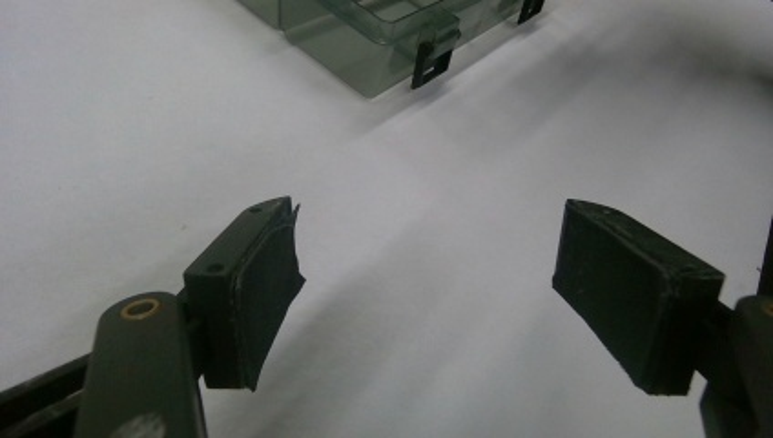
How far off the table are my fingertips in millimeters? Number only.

35

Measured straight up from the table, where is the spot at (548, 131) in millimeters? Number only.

0

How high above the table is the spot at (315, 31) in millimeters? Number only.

17

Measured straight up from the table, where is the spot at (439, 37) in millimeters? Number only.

30

